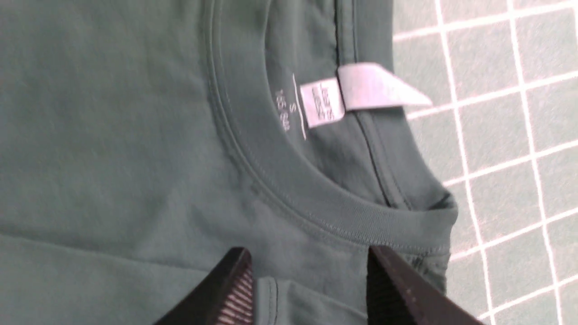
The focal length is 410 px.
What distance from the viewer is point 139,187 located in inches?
7.11

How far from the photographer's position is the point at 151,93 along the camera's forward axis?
180mm

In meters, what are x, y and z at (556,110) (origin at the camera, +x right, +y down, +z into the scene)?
(0.158, -0.037, 0.252)

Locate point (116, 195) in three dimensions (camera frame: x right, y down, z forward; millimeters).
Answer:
(-78, 11, 178)

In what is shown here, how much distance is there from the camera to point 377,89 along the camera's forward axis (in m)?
0.20

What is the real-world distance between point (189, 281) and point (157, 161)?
5.7 centimetres

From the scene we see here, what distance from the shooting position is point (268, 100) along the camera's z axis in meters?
0.19

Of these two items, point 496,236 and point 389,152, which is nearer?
point 389,152

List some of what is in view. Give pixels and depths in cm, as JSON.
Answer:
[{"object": "white label", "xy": [361, 89], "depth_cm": 20.1}, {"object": "collar", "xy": [316, 211], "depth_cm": 20.3}]

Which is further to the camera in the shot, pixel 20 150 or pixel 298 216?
pixel 298 216

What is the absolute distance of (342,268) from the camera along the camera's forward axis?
21.0 centimetres

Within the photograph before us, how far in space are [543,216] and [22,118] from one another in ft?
0.92

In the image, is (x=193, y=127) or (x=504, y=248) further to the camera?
(x=504, y=248)

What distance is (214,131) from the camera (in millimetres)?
189

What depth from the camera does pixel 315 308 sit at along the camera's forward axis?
0.21 metres

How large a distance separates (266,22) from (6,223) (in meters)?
0.14

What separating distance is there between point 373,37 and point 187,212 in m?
0.13

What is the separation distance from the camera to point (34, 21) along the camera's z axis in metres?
0.16
